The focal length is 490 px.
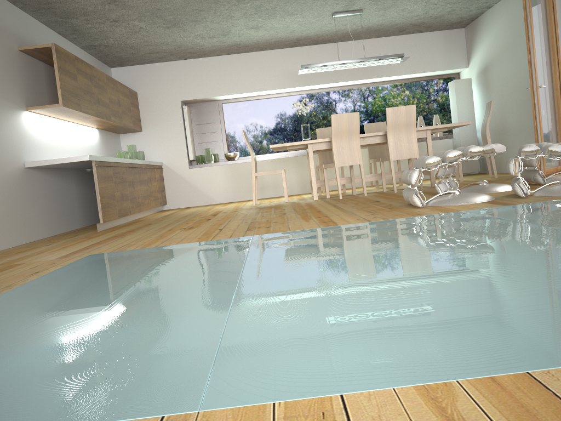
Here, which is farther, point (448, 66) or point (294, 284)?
point (448, 66)

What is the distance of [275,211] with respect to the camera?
5.07 metres

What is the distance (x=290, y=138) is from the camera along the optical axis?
8.62m

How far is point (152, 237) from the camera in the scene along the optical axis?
3913mm

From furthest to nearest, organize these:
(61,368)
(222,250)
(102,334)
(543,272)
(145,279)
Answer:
(222,250) > (145,279) > (543,272) > (102,334) > (61,368)

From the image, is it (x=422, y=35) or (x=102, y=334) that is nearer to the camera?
(x=102, y=334)

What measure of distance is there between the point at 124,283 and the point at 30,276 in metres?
0.86

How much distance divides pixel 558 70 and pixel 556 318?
5927 mm

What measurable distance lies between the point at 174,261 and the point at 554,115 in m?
5.17

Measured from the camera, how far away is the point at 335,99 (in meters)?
8.60

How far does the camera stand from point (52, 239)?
4.88m

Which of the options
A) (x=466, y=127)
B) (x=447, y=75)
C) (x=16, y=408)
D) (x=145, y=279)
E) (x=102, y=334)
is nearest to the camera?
(x=16, y=408)

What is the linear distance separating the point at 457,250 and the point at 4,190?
4117 millimetres

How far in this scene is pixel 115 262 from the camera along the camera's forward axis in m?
2.77

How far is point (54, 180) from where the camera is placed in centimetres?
552

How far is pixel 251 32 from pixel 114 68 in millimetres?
2607

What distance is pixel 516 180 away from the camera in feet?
12.1

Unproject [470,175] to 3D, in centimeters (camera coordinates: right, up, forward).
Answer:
(311, 34, 793)

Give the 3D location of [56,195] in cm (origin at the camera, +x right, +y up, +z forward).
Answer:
(-255, 1, 553)

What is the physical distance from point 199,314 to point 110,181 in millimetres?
4412

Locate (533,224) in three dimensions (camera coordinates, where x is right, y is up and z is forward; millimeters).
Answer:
(1257, -142, 2414)

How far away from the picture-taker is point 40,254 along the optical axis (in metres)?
3.62
